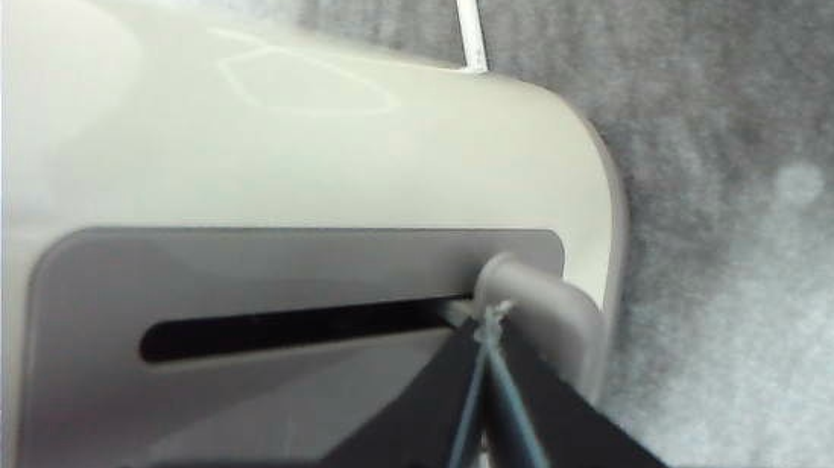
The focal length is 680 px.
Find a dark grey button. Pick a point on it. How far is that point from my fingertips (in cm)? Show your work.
Where the fingertips would meet: pixel (497, 333), depth ~ 13.4 cm
Dark grey button: pixel (532, 297), depth ~ 13.5 cm
Forward = object depth - fingertip depth = 13.5 - 13.4 = 0.1 cm
Right of the fingertips ~ 0.7 cm
Down from the fingertips ~ -0.7 cm
Straight-line distance = sqrt(forward**2 + right**2 + down**2) = sqrt(0.1**2 + 0.7**2 + (-0.7)**2) = 1.0 cm
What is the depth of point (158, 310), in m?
0.098
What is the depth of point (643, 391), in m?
0.199
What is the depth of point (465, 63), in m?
0.250
